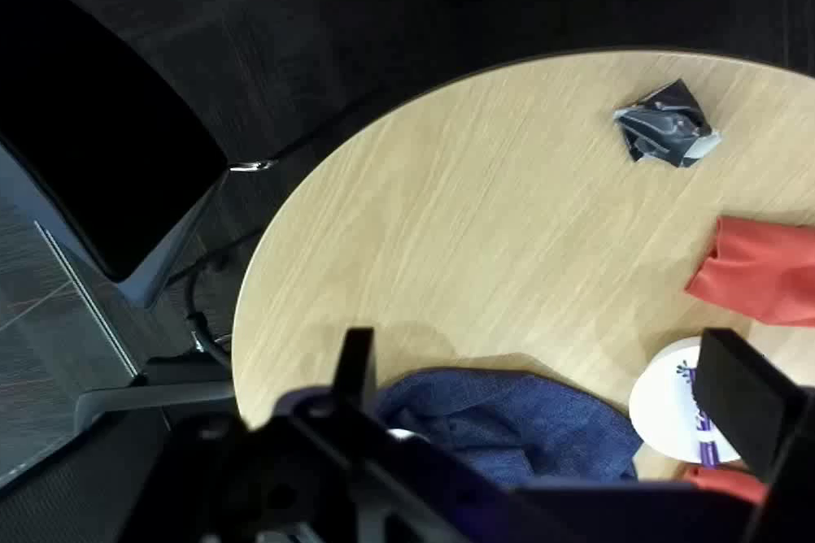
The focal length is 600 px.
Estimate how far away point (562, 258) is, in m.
0.61
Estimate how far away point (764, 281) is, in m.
0.56
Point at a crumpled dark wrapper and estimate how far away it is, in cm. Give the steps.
Pixel: (668, 124)
Opposite edges: (649, 94), (686, 167)
Span in pixels = sqrt((686 - 649)**2 + (167 - 94)**2) = 82 px
True span ~ 7.0 cm
Depth = focal length * true span / span in pixels = 600 * 7.0 / 82 = 51.2 cm
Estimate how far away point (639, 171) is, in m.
0.55
